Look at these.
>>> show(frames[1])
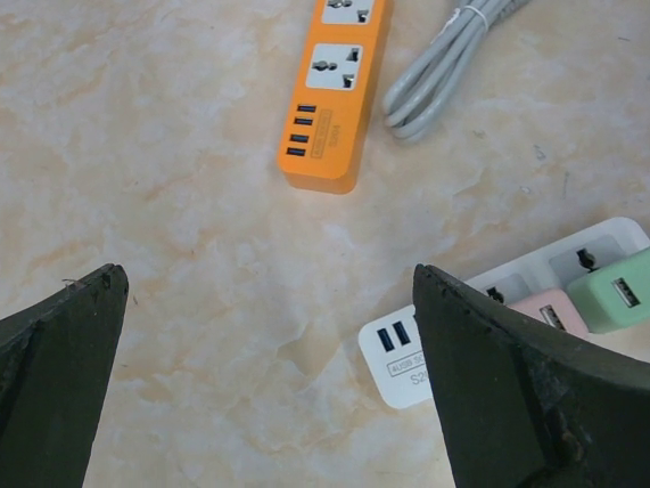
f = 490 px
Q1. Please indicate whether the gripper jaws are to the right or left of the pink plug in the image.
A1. left

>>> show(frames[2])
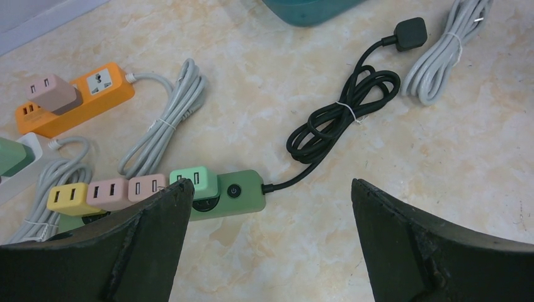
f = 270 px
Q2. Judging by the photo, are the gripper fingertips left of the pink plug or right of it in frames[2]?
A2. right

